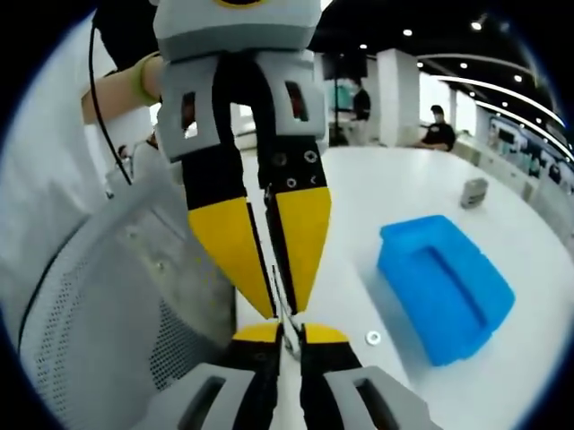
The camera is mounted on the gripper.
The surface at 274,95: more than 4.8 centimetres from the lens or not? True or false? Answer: true
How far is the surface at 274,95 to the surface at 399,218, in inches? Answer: 12.2 inches
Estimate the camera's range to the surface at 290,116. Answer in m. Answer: 0.066 metres from the camera.
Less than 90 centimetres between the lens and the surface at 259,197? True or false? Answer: true
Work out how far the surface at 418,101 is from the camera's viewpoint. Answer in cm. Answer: Close to 255.3 centimetres.
